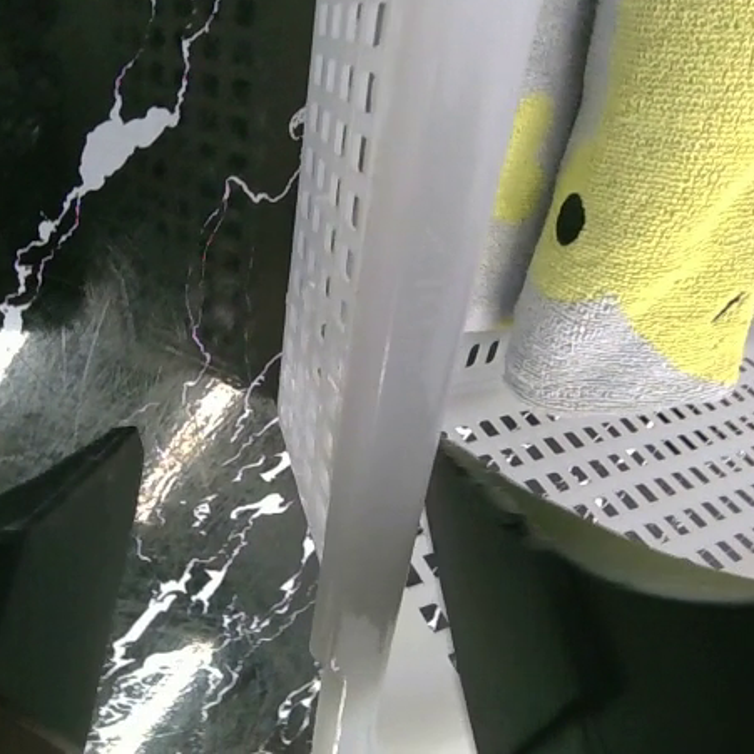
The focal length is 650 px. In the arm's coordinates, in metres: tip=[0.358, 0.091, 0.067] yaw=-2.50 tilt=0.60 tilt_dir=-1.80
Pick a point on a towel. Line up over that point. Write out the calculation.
Towel: pixel (699, 111)
Where the gripper would land: (280, 443)
Offset right in the picture ≈ 0.109 m
Offset up in the picture ≈ 0.069 m
Picture right, in the arm's axes = (cos(yaw), sin(yaw)) = (cos(-2.50), sin(-2.50)) = (-0.801, -0.598)
Picture up, in the arm's axes = (-sin(yaw), cos(yaw)) = (0.598, -0.801)
Move = offset right × picture right + offset up × picture up = 0.109 × (-0.801, -0.598) + 0.069 × (0.598, -0.801) = (-0.046, -0.120) m
Target = tip + move = (0.358, 0.091) + (-0.046, -0.120) = (0.312, -0.029) m
Distance to move = √((-0.046)² + (-0.120)²) = 0.129 m
Already lined up (within 0.02 m)? 0.129 ≥ 0.02, so no
